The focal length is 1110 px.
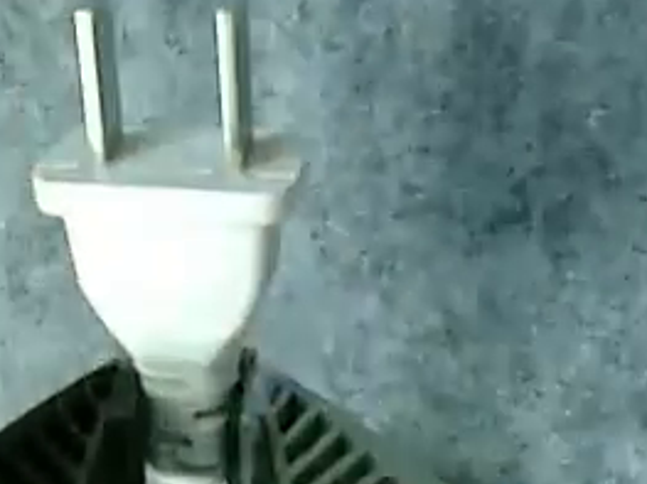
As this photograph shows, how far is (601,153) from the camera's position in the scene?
140 millimetres

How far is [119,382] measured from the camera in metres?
0.12

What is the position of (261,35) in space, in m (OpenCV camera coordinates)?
(-0.007, -0.025, 0.133)

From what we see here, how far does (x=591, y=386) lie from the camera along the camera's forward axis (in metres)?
0.15

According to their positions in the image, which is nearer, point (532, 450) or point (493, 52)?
point (493, 52)

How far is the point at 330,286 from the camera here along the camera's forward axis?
0.479ft

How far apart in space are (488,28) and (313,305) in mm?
42

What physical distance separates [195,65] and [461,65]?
32 mm

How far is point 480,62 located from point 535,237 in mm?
24

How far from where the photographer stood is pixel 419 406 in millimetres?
153

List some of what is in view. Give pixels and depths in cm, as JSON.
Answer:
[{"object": "white two-prong plug", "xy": [166, 219], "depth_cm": 10.6}]

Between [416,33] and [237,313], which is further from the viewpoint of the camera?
[416,33]

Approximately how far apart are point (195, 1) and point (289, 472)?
0.189 feet

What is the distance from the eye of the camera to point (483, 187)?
141 mm

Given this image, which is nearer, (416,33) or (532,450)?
(416,33)

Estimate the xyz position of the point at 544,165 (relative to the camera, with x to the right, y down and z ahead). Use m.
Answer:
(0.027, -0.009, 0.140)

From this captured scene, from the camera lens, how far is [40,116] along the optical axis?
136mm

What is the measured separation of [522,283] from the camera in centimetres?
14.7
